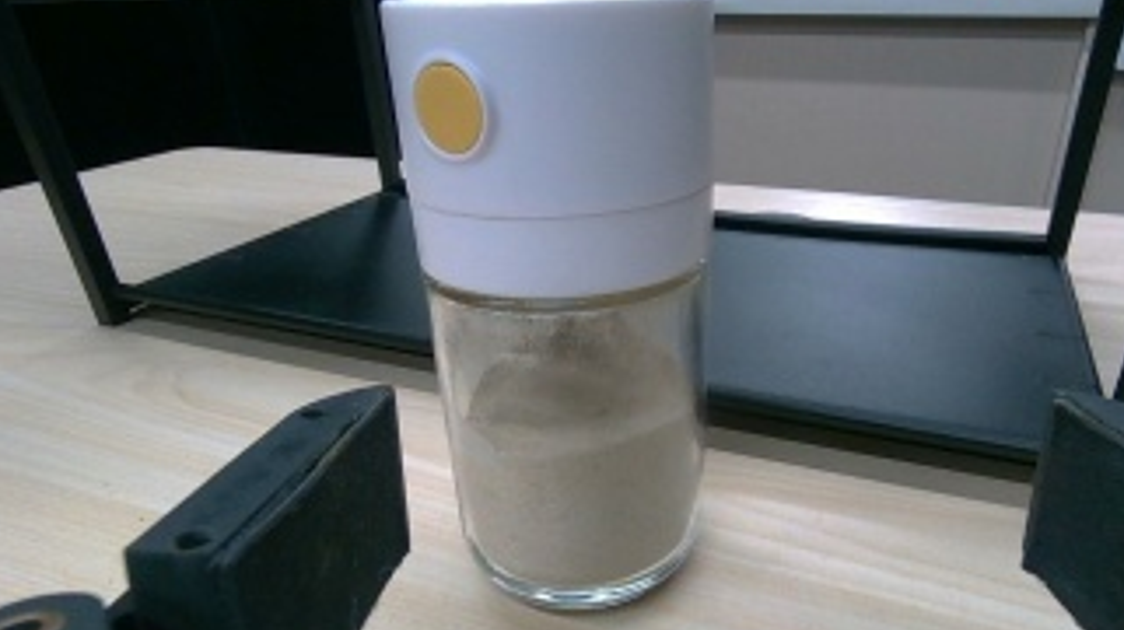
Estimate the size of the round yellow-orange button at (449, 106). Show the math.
Physical size ≈ 1.3 cm
Opposite edges: (449, 64), (449, 152)
Apparent size = 152 − 64 = 88 px
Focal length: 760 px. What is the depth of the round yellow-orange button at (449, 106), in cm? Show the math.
Distance = focal length × physical size ÷ apparent size = 760 × 1.3 ÷ 88 = 11.2 cm
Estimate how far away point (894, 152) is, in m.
1.497
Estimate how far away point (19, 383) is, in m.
0.274
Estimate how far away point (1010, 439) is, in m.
0.215
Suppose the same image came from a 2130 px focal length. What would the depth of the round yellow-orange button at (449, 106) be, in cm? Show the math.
Distance = focal length × physical size ÷ apparent size = 2130 × 1.3 ÷ 88 = 31.5 cm
